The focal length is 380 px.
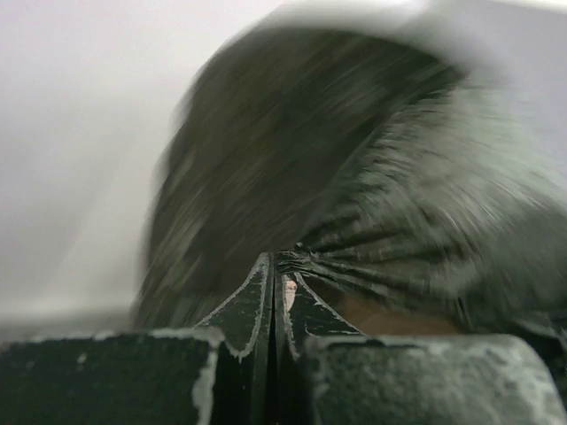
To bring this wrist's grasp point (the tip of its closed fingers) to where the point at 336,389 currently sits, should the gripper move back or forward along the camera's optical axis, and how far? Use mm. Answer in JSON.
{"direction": "back", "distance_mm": 118}

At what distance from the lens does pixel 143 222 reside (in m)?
0.761

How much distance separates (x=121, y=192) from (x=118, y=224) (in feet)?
0.229

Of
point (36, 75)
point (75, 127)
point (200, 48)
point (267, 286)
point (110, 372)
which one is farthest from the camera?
point (200, 48)

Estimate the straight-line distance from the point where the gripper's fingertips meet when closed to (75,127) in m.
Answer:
0.568

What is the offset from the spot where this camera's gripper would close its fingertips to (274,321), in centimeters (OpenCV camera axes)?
(0.1, 0.5, -6.4)

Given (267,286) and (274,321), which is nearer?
(274,321)

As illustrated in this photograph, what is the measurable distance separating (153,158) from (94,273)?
268mm

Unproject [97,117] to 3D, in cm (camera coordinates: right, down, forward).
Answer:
(-29.7, -15.1, 60.2)

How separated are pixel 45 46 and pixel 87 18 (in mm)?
69

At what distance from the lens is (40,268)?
26.97 inches

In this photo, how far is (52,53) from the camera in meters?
0.523

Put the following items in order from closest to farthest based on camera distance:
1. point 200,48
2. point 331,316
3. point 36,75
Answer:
point 331,316 → point 36,75 → point 200,48

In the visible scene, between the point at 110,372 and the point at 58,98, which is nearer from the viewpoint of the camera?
the point at 110,372

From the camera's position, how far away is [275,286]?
0.350 ft

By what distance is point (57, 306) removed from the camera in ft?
2.303

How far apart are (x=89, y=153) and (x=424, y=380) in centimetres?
68.9

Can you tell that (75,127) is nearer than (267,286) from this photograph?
No

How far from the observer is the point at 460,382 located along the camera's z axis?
1.22 inches

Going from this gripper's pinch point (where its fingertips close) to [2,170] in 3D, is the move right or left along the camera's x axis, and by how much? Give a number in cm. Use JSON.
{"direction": "left", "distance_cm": 41.9}

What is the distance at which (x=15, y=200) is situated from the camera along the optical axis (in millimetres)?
598

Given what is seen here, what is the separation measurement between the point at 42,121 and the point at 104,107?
0.300 feet

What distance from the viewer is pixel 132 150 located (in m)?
0.666

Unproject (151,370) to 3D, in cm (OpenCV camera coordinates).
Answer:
(-1.1, 1.3, 3.2)

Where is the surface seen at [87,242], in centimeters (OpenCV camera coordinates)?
(-36.9, 5.6, 71.1)

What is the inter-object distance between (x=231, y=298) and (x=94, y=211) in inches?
26.63

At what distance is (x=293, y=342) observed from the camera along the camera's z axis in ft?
0.228
